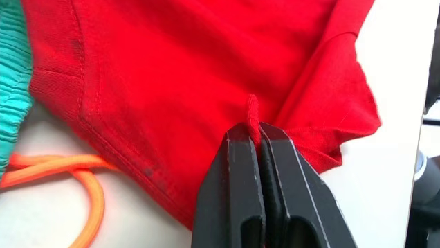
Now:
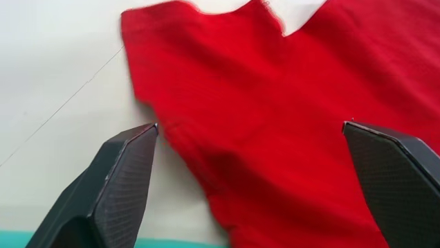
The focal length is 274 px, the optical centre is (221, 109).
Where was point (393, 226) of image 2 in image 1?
on the gripper
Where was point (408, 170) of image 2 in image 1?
on the gripper
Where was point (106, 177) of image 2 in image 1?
on the gripper
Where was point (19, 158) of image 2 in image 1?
out of view
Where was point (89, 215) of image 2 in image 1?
on the gripper
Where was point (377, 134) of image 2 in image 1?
on the gripper
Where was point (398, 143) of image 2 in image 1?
on the gripper
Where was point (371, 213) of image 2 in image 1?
on the gripper
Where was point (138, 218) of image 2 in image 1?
on the gripper
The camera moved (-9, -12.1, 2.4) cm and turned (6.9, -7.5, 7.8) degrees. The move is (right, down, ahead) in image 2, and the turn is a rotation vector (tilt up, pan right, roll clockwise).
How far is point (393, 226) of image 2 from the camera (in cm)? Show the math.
Match in image 1: it moves with the camera, so can't triangulate
Depth by eye ~ 7.0 cm
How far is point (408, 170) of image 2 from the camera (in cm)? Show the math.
Match in image 1: it moves with the camera, so can't triangulate
Depth by eye ~ 6.5 cm
